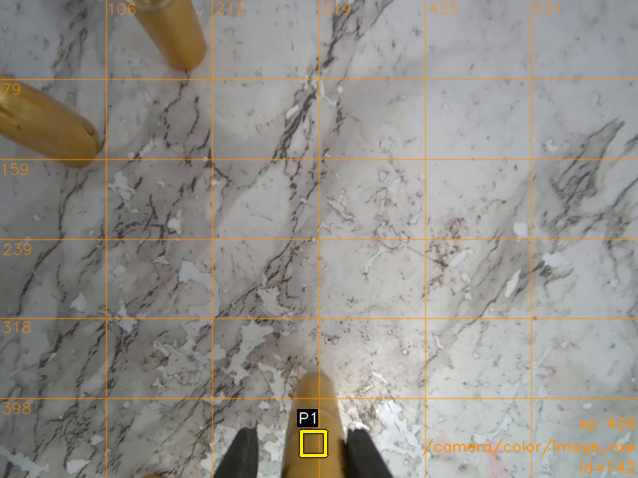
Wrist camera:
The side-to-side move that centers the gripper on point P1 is 0.4 cm right.
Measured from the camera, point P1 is 8.5 cm away.
